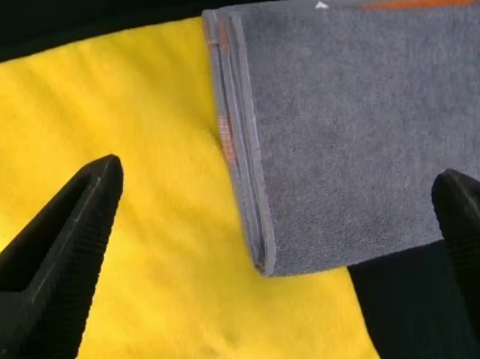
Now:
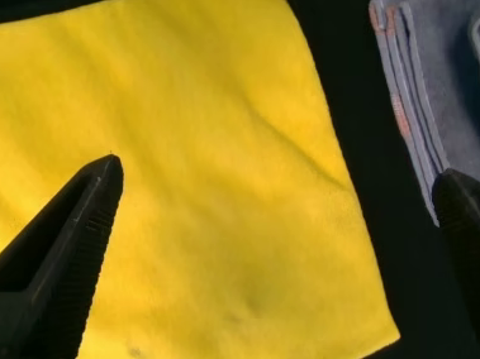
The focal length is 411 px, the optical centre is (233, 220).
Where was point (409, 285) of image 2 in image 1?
[388, 308]
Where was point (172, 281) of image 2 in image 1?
[147, 317]
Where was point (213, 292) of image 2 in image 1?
[189, 327]
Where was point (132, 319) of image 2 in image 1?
[108, 358]
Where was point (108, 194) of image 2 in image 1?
on the gripper
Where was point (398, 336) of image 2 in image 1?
out of view
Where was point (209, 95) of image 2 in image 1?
[177, 130]
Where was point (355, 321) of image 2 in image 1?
[334, 349]
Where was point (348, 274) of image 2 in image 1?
[326, 302]
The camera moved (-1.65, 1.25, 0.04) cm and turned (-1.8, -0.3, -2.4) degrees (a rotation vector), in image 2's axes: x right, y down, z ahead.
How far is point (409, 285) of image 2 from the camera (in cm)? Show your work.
In image 1: (388, 308)
Lens distortion: small
With the camera's turn undone = (388, 308) rotated by (1.8, 0.3, 2.4) degrees = (386, 301)
Disparity in x = 386 − 409 = -23 px
Pixels from centre = 386 − 233 = 153 px
Depth = (focal length × move right − pixels from centre × move ahead) ÷ disparity = (411 × (-1.65) − 153 × 0.04) ÷ (-23) = (-678.15 − 6.12) ÷ (-23) = -684.27 ÷ (-23) = 29.8 cm
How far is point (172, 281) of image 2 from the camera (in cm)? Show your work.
In image 1: (147, 317)
Lens distortion: small
With the camera's turn undone = (147, 317) rotated by (1.8, 0.3, 2.4) degrees = (146, 300)
Disparity in x = 146 − 172 = -26 px
Pixels from centre = 146 − 233 = -87 px
Depth = (focal length × move right − pixels from centre × move ahead) ÷ disparity = (411 × (-1.65) − (-87) × 0.04) ÷ (-26) = (-678.15 − (-3.48)) ÷ (-26) = -674.67 ÷ (-26) = 25.9 cm
